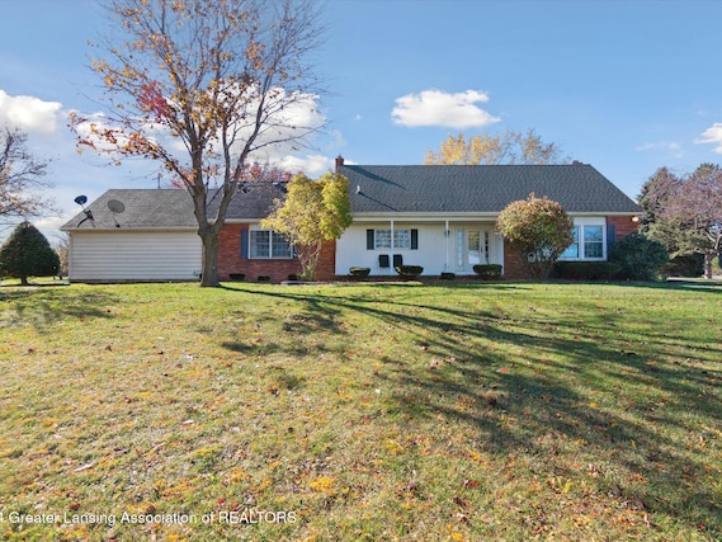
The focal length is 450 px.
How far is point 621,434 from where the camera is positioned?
3761 millimetres

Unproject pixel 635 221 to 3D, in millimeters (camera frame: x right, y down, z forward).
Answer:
(11412, -2059, 18337)

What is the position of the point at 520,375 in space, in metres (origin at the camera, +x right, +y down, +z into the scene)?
(1.83, 1.19, 5.07)

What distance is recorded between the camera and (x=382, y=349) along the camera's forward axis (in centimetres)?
608

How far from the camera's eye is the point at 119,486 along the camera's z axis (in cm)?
320

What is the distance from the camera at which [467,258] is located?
1897cm

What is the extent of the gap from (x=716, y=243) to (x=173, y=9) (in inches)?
759

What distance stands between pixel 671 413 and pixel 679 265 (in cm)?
3144

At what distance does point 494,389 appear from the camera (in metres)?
4.69

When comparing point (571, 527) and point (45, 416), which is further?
point (45, 416)

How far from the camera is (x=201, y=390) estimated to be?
4.74m

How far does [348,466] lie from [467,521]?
974 millimetres

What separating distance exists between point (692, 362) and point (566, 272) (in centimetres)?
1286

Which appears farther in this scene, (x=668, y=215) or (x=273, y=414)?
(x=668, y=215)

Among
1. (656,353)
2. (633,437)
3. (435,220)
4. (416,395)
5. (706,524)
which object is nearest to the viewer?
(706,524)

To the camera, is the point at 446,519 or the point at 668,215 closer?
the point at 446,519

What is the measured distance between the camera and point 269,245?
19125 mm

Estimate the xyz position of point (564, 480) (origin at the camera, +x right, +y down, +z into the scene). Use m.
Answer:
(1.45, 1.49, 3.16)

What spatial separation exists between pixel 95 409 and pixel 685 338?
7.61 m

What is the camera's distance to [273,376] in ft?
16.8

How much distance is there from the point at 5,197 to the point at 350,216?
13157mm

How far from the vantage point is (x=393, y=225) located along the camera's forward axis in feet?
61.8

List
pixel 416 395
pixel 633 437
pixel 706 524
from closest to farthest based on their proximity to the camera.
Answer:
pixel 706 524, pixel 633 437, pixel 416 395
